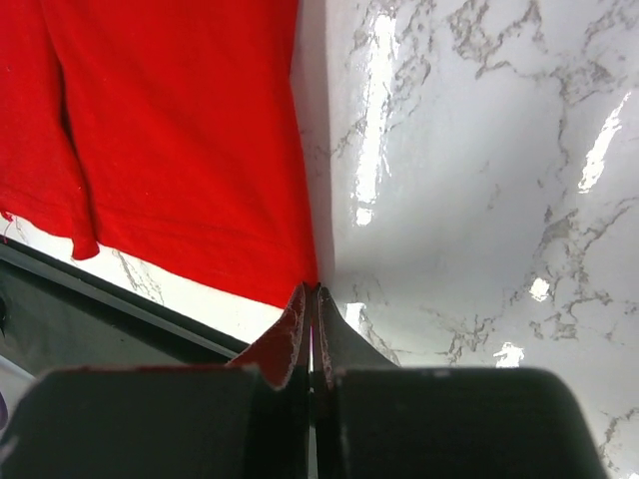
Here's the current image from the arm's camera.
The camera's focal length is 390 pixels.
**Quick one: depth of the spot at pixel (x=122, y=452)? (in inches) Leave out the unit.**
1.2

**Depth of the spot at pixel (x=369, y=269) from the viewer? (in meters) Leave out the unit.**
0.138

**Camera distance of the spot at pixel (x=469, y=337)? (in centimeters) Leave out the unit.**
13.1

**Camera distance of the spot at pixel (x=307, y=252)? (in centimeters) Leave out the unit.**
14.4

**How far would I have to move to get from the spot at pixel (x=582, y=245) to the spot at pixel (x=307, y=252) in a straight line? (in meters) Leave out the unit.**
0.085

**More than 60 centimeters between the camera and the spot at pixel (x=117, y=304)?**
no

